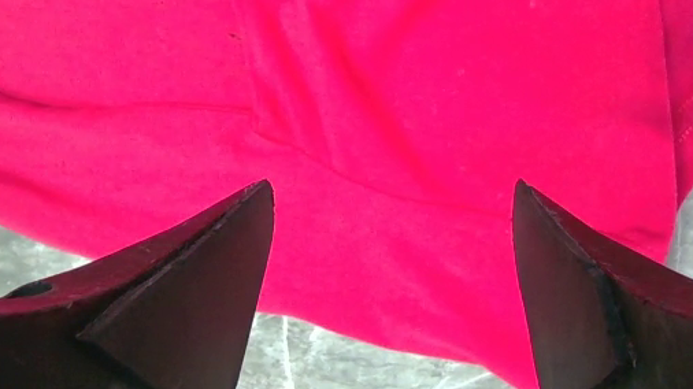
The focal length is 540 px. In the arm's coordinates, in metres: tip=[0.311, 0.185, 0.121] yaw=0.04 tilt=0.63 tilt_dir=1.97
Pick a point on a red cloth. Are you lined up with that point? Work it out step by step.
Red cloth: pixel (388, 8)
Spot straight below the gripper: (457, 105)
Gap right in the picture ≈ -0.032 m
Gap up in the picture ≈ 0.043 m
Picture right, in the arm's axes = (cos(yaw), sin(yaw)) = (cos(0.04), sin(0.04)) = (0.999, 0.040)
Picture up, in the arm's axes = (-sin(yaw), cos(yaw)) = (-0.040, 0.999)
Move = gap right × picture right + gap up × picture up = -0.032 × (0.999, 0.040) + 0.043 × (-0.040, 0.999) = (-0.034, 0.042) m
Target = tip + move = (0.311, 0.185) + (-0.034, 0.042) = (0.277, 0.227) m
Length of the move = √((-0.034)² + 0.042²) = 0.054 m
Lined up (within 0.02 m)? 0.054 ≥ 0.02, so no
